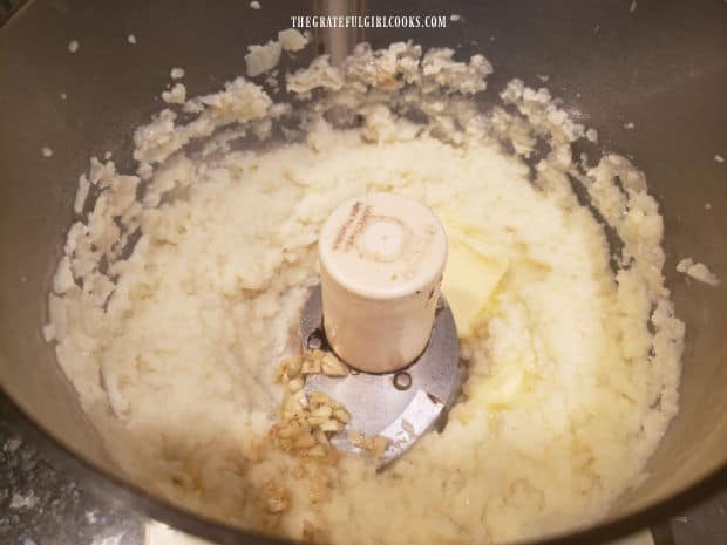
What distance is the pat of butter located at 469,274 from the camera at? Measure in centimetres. 31.6 cm
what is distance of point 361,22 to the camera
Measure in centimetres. 31.7 cm
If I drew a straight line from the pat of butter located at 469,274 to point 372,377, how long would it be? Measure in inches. 1.8 in
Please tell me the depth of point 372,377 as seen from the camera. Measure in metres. 0.307 m
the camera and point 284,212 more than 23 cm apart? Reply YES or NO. YES
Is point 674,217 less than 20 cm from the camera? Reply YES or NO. NO
